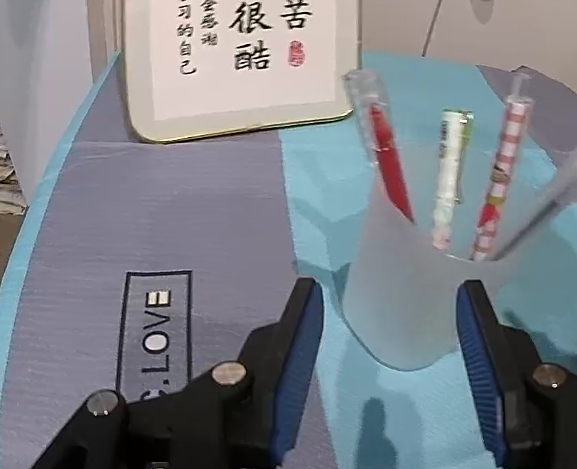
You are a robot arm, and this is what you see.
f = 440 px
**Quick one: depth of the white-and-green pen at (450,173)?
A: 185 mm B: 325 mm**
A: 185 mm

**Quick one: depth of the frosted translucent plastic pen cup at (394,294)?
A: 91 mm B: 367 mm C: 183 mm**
C: 183 mm

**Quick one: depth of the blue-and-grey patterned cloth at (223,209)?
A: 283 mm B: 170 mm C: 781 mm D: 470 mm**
A: 283 mm

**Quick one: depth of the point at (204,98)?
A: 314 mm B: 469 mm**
A: 314 mm

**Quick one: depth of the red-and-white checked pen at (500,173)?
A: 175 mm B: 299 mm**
A: 175 mm

